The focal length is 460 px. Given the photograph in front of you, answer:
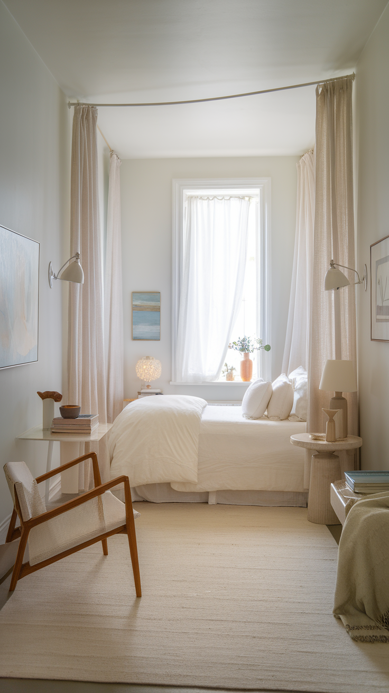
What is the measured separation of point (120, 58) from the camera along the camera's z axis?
10.6 feet

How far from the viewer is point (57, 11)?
2.74m

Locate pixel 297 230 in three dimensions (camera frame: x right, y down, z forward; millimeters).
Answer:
(1115, -1257, 4918)

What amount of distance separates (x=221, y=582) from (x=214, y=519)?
2.73 feet

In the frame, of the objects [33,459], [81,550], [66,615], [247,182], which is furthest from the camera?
[247,182]

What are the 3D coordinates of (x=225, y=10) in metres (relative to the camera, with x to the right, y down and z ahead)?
(0.18, -2.00, 2.71)

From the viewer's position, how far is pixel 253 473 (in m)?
3.37

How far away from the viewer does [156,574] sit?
7.93ft

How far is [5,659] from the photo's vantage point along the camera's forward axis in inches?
69.9

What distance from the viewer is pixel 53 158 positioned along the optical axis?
138 inches

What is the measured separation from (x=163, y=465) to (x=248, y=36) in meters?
2.98

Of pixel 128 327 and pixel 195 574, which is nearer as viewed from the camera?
pixel 195 574

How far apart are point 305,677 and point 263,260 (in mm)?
4206

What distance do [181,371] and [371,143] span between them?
312 cm

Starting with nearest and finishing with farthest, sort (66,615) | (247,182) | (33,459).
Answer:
1. (66,615)
2. (33,459)
3. (247,182)

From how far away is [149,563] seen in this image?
2.53 meters

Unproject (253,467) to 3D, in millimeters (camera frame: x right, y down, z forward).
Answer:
(436, 896, 3369)

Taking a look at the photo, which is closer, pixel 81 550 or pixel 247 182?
pixel 81 550

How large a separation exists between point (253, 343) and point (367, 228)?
237 cm

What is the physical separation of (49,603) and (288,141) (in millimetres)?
4566

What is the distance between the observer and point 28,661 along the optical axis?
5.79 ft

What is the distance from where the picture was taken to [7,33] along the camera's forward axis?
2713 millimetres

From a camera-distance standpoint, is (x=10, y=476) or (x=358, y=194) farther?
(x=358, y=194)
